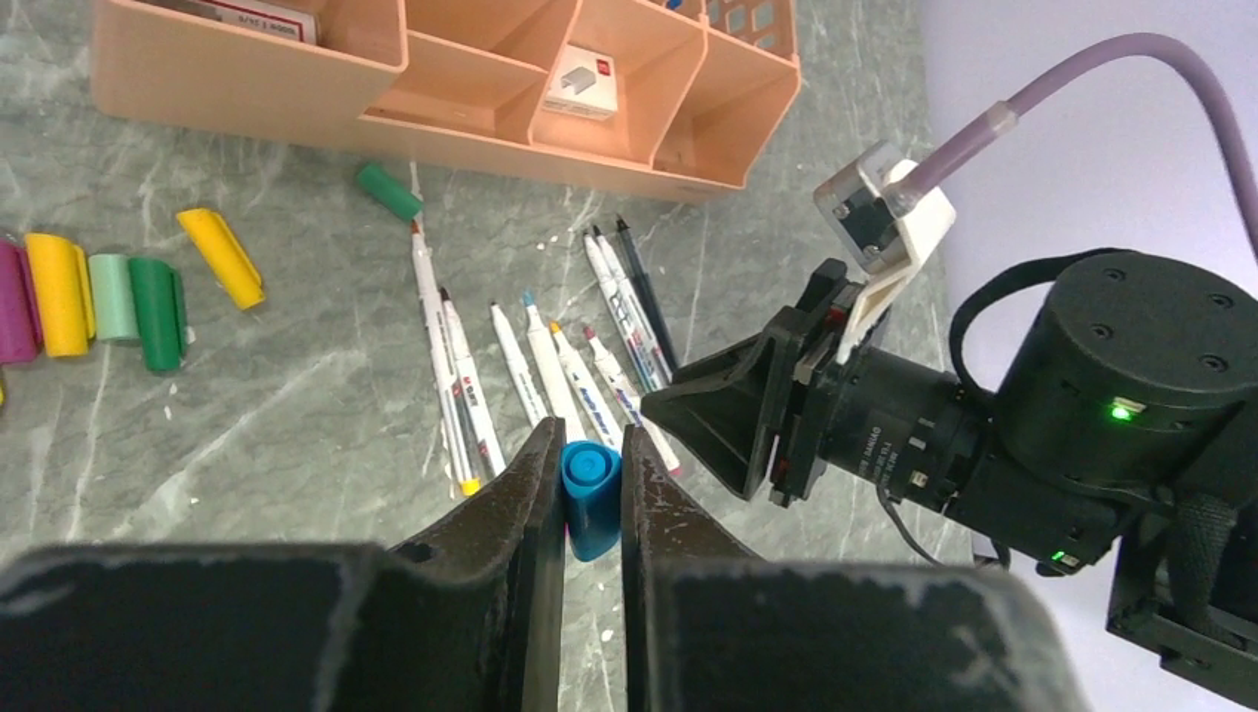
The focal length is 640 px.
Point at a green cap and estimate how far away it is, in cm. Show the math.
Pixel: (155, 278)
Endpoints: (152, 258), (169, 369)
Apparent size = sqrt((169 - 152)**2 + (369 - 258)**2) = 112 px
True size ~ 4.1 cm
Distance from the camera = focal length * true size / apparent size = 640 * 4.1 / 112 = 23.4 cm
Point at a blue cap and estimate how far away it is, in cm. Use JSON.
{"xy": [588, 459], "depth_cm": 12.0}
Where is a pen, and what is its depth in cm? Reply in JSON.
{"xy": [516, 367], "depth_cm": 33.5}
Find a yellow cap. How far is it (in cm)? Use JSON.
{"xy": [206, 229], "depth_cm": 24.6}
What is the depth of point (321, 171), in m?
0.284
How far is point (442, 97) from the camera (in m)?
0.307
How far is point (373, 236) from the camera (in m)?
0.297
